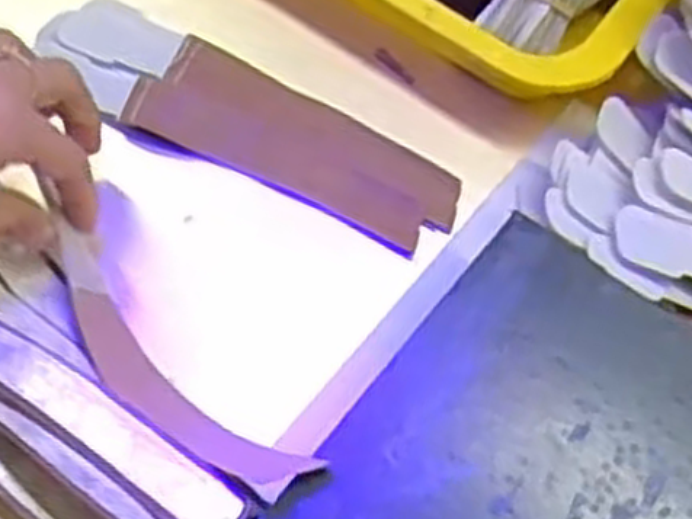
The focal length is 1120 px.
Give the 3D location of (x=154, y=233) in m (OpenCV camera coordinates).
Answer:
(-0.082, -0.011, 0.479)

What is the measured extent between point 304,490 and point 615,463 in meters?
0.107

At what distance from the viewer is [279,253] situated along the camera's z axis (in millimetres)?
476

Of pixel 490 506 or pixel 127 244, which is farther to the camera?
pixel 127 244

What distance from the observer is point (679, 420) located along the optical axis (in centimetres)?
39.0

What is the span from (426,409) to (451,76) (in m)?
0.181

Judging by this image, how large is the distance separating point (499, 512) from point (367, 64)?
22.6 centimetres

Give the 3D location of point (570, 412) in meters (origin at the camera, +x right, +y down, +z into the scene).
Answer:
(0.079, 0.054, 0.392)

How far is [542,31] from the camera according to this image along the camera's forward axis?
1.580 feet

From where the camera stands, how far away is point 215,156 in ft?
1.608

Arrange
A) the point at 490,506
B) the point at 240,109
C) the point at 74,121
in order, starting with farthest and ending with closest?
the point at 240,109, the point at 74,121, the point at 490,506

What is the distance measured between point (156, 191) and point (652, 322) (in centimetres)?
21.6

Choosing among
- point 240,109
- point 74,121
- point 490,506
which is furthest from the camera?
point 240,109

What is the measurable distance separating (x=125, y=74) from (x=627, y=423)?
0.264m

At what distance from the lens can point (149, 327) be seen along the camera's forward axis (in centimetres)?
46.5

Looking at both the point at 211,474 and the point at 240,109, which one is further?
the point at 240,109

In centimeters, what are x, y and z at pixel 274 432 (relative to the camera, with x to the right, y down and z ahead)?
(-2.8, 6.8, 44.0)

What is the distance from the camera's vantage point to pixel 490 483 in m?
0.382

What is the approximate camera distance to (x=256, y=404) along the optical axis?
0.446m

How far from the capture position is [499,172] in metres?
0.486

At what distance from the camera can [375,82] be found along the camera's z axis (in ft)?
1.668

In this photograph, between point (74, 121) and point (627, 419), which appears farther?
point (74, 121)

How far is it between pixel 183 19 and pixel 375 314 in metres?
0.171
